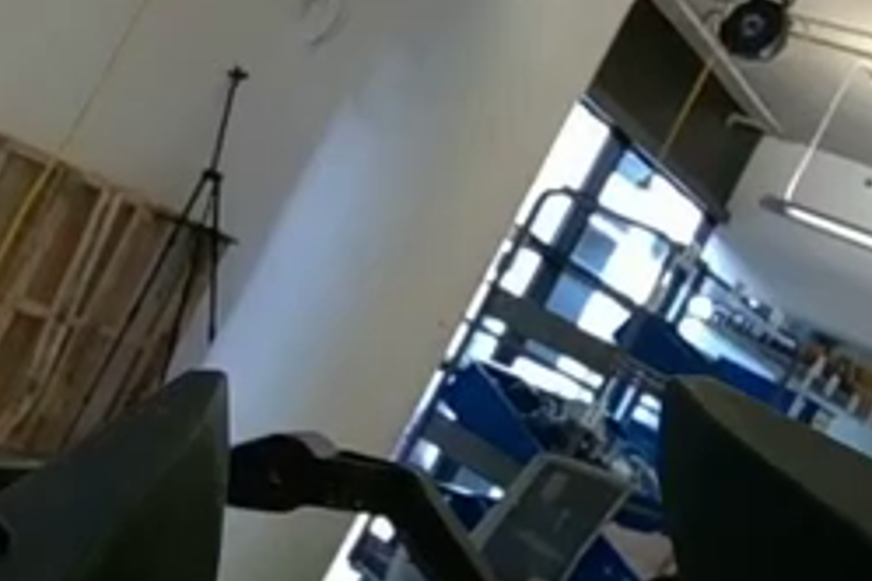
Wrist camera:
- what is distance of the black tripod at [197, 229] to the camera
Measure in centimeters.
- Approximately 375.0 cm.
